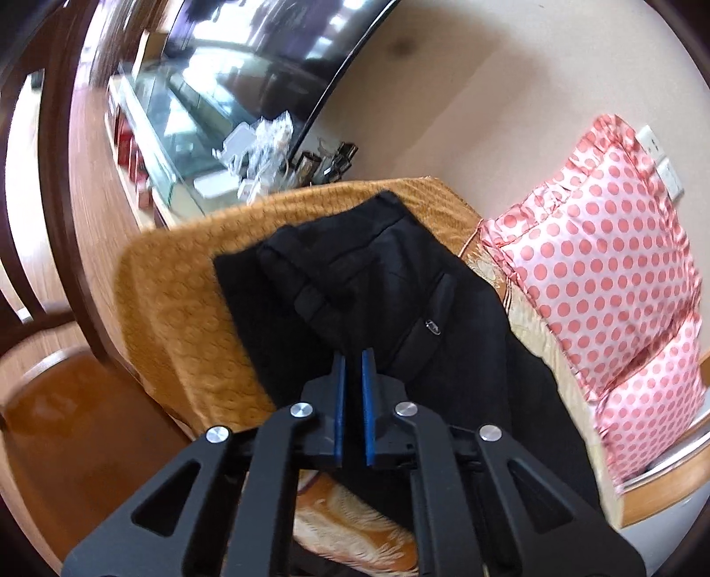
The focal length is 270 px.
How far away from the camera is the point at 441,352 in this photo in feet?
0.58

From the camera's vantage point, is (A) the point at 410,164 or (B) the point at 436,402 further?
(A) the point at 410,164

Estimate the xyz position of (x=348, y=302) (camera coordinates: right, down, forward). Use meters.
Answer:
(-0.004, 0.007, 0.156)

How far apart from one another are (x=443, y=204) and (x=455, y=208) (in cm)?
3.9

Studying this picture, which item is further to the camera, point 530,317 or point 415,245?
point 530,317

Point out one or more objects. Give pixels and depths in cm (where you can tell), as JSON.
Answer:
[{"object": "orange blanket", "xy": [178, 311], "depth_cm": 12.2}, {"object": "wooden chair", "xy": [53, 377]}, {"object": "TV stand", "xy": [178, 133], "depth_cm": 61.3}]

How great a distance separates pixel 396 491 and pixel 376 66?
79.8cm

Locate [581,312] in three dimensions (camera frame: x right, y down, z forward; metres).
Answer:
(0.428, 0.042, 0.384)

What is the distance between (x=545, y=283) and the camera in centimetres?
41.2

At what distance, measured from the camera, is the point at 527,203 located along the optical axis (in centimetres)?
45.3

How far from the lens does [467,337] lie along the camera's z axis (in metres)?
0.20

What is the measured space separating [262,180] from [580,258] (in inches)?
25.81

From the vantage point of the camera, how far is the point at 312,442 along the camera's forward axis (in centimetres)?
6.8

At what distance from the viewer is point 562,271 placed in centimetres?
38.8

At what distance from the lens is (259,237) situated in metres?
0.18

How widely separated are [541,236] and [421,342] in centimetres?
40.5

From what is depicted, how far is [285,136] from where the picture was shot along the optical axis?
0.53 meters

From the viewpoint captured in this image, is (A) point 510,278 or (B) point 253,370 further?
(A) point 510,278
